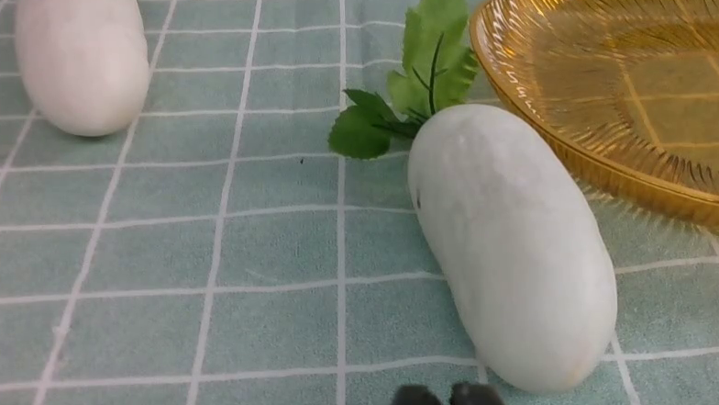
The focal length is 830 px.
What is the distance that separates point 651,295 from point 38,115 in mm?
284

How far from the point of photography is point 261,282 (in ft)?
0.998

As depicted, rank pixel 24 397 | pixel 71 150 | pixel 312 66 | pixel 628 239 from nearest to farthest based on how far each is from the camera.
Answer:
1. pixel 24 397
2. pixel 628 239
3. pixel 71 150
4. pixel 312 66

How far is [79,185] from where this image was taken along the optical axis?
0.354m

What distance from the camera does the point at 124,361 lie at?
0.279 meters

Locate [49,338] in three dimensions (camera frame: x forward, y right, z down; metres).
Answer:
(0.289, -0.104, 0.046)

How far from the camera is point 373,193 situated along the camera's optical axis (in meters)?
0.340

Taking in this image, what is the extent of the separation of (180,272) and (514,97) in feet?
0.485

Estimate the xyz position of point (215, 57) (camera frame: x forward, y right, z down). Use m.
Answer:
(0.436, -0.073, -0.074)

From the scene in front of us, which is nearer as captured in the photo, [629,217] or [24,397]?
[24,397]

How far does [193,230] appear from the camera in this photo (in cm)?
32.8

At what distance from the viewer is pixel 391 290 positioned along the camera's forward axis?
29.7 centimetres

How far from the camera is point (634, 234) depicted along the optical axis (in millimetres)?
310

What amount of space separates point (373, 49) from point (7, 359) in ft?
0.772

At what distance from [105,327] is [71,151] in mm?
112

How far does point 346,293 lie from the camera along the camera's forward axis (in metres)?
0.297

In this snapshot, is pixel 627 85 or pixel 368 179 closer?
pixel 368 179

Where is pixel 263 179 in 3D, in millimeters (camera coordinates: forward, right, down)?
(352, -40, -9)

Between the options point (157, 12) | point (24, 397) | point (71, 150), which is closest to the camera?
point (24, 397)

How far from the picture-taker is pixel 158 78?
0.420m

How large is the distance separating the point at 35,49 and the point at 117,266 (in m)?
0.109

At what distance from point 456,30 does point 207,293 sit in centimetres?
14.8

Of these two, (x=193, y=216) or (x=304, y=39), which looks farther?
(x=304, y=39)
